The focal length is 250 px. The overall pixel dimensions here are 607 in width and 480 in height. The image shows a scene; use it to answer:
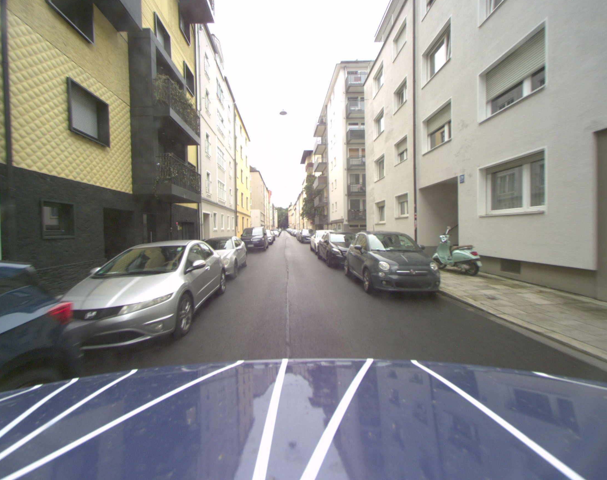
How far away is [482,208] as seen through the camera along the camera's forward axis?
792 cm

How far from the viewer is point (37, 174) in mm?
5291

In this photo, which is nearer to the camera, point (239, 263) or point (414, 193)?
point (239, 263)

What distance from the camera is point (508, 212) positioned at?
25.4 feet

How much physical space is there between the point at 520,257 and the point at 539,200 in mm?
1534

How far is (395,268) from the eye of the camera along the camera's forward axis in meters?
5.69

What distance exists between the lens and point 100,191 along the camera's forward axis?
730 centimetres

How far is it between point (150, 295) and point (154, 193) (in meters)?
6.80

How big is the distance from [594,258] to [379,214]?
12.5 metres

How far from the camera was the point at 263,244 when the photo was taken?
18299 mm

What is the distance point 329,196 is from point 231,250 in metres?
26.9

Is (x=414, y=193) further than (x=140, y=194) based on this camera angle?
Yes

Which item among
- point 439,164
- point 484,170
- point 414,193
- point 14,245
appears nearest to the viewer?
point 14,245

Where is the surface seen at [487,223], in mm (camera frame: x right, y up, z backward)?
(5296, 499, -7726)

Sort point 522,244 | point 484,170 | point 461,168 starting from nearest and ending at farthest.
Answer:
point 522,244
point 484,170
point 461,168

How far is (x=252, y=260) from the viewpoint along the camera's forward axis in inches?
566

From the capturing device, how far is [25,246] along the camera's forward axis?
5048 mm

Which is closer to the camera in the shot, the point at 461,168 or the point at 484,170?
the point at 484,170

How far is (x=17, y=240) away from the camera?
4854 mm

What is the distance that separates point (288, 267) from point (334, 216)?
22.6m

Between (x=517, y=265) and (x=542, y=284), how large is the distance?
65cm

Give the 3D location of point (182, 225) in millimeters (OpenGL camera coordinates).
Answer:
(-7181, 842, -14299)

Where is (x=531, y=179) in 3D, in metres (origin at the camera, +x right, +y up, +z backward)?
(5.54, 1.48, -6.57)
